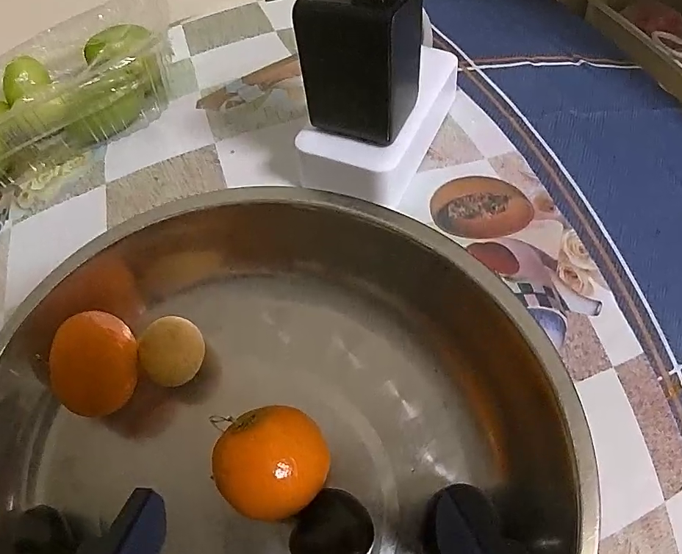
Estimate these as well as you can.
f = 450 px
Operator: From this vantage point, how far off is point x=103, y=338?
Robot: From where the picture was taken, point x=103, y=338 is about 6 inches away.
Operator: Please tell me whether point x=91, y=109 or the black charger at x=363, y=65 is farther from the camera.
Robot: Measured from the camera, the farther of point x=91, y=109 and the black charger at x=363, y=65 is point x=91, y=109.
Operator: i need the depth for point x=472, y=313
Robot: Looking through the camera, point x=472, y=313 is about 6 inches away.
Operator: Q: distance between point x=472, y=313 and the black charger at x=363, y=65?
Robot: The black charger at x=363, y=65 lies at a distance from point x=472, y=313 of about 4 inches.
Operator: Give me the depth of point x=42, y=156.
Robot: Point x=42, y=156 appears at a camera distance of 9 inches.
